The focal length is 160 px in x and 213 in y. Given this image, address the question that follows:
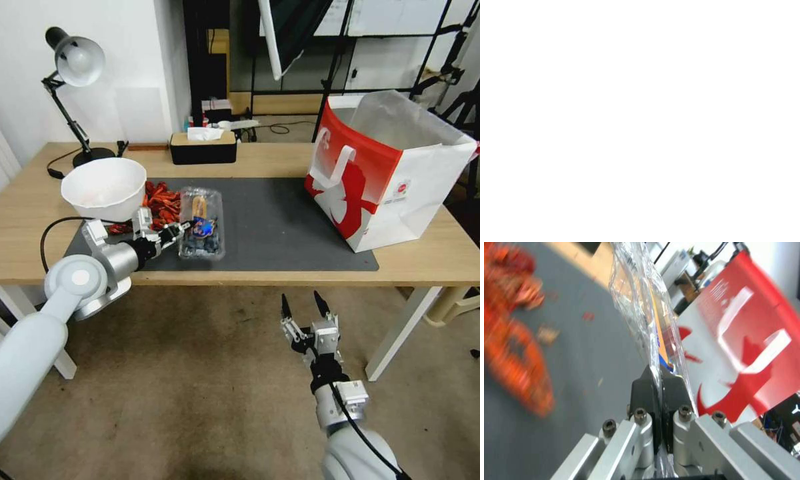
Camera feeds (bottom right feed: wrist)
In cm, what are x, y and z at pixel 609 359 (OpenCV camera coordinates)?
(-5.7, -0.4, 30.0)

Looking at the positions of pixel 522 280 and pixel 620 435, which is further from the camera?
pixel 522 280

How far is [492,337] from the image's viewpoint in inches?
5.79

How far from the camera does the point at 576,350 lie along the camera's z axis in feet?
0.828

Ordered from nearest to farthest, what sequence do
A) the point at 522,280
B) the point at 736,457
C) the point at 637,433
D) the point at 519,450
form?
the point at 736,457, the point at 637,433, the point at 519,450, the point at 522,280

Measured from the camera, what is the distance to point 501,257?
0.198m

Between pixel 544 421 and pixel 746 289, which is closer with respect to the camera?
pixel 544 421

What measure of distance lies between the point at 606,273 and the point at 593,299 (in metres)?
0.152

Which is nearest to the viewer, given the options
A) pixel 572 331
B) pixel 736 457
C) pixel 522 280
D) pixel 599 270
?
pixel 736 457

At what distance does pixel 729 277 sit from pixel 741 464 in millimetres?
427

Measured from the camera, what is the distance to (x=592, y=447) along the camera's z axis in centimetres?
8.0

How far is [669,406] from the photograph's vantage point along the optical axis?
107 millimetres

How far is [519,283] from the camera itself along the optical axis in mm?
201

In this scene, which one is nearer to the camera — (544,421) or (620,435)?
(620,435)

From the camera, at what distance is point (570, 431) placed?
18.9 centimetres

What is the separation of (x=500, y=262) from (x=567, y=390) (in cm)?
14.1

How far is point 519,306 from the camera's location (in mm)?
211

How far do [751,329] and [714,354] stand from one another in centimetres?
9.3

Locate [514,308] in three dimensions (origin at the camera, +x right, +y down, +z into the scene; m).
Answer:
(-0.159, -0.051, 0.202)

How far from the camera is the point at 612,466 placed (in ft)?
0.220

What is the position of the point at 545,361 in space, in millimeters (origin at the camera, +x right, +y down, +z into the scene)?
(-121, -1, 205)

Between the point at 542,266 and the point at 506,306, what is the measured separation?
0.128 m

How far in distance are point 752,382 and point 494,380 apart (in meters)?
0.476
